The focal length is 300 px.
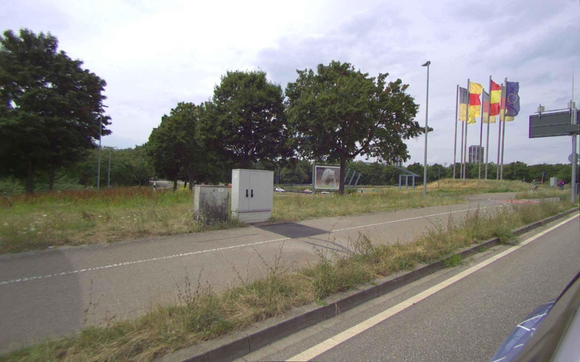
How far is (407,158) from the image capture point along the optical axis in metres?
29.8

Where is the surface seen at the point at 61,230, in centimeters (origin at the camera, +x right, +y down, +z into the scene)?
(-471, 106, 628)

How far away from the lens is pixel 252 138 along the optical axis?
108 ft

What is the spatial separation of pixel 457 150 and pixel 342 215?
6095 cm

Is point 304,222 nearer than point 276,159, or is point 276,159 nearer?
point 304,222

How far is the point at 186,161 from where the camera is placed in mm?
40407

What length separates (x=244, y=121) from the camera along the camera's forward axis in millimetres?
29410

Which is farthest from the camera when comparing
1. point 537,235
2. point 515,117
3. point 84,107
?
point 515,117

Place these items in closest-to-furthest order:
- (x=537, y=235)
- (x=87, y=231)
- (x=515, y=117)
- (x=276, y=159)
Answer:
(x=87, y=231), (x=537, y=235), (x=276, y=159), (x=515, y=117)

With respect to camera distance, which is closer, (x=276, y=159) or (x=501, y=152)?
(x=276, y=159)

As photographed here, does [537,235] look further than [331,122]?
No

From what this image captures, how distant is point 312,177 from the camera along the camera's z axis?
2591 inches

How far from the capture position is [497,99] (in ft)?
177

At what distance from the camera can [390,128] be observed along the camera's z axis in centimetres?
2723

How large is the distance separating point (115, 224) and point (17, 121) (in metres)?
23.7

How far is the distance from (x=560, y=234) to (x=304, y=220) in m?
7.14

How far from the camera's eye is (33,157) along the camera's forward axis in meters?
24.6

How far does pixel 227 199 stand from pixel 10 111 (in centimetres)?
2658

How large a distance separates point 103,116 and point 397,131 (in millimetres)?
31070

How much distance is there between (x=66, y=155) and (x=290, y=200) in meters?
24.5

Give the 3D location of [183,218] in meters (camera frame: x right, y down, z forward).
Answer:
(-2.71, 1.04, 7.93)

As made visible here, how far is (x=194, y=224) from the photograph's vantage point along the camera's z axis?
6.77m

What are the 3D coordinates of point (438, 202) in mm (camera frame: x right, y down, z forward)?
(7806, 1233, 15364)
